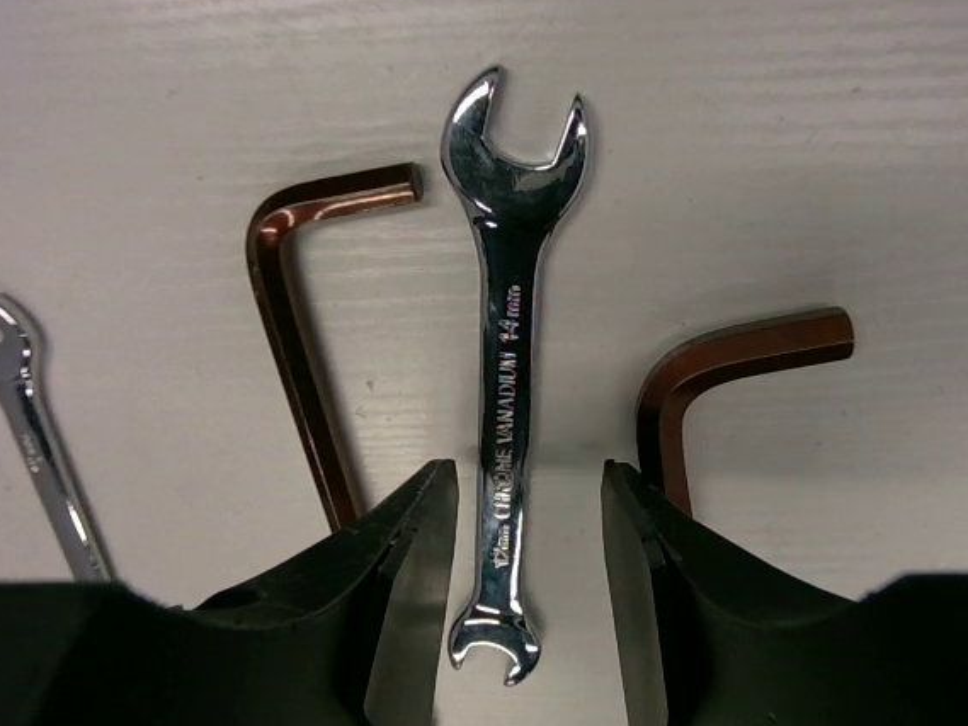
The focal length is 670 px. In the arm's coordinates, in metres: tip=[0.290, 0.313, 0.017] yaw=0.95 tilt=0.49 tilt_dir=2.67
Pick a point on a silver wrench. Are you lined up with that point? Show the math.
Silver wrench: at (516, 203)
Going straight down, the gripper lands at: (529, 463)
Error right in the image ≈ -0.002 m
Error up in the image ≈ 0.059 m
Image right, in the arm's axes = (cos(yaw), sin(yaw)) = (cos(0.95), sin(0.95)) = (0.582, 0.813)
Image up, in the arm's axes = (-sin(yaw), cos(yaw)) = (-0.813, 0.582)
Move = error right * image right + error up * image up = -0.002 * (0.582, 0.813) + 0.059 * (-0.813, 0.582) = (-0.049, 0.033) m
New position = tip + move = (0.290, 0.313) + (-0.049, 0.033) = (0.241, 0.346) m
Distance to move = sqrt((-0.049)^2 + 0.033^2) = 0.059 m
Lined up (within 0.02 m)? 0.059 >= 0.02, so no
